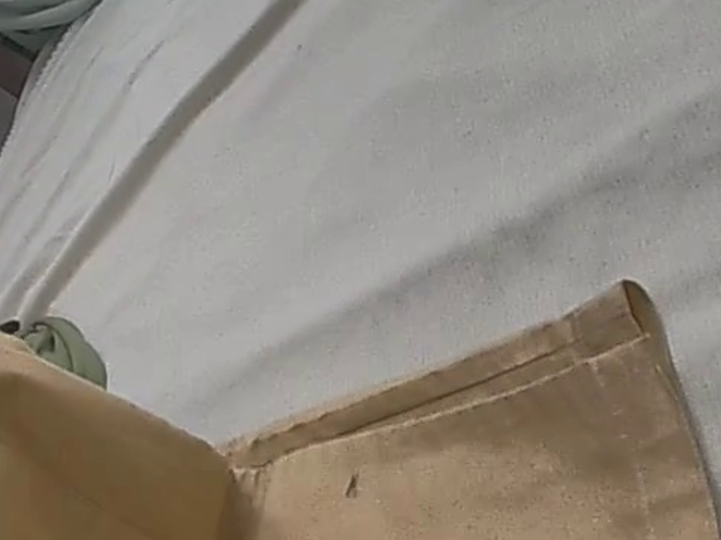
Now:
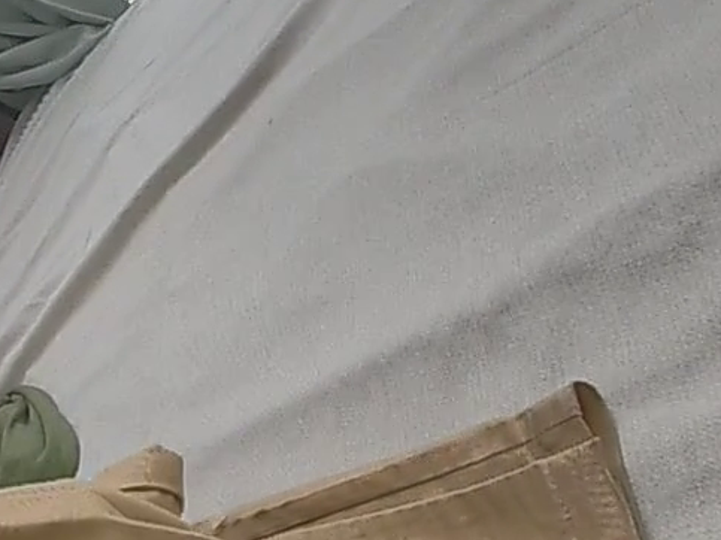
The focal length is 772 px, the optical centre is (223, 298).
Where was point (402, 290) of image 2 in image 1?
[440, 202]
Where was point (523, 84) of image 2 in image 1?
[561, 0]
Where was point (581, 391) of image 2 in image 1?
[629, 289]
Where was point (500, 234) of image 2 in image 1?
[541, 145]
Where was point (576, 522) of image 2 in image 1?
[626, 420]
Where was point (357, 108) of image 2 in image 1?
[389, 30]
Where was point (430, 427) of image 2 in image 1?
[472, 334]
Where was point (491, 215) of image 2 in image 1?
[531, 126]
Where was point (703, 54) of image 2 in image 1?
out of view
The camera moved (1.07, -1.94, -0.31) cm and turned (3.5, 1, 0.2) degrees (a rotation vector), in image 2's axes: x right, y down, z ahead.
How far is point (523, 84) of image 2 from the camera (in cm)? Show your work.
Match in image 1: (561, 0)
Lens distortion: too large to triangulate
Depth by eye: about 36.6 cm
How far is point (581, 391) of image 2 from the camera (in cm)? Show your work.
Match in image 1: (629, 289)
Lens distortion: too large to triangulate
Depth by eye: about 24.2 cm
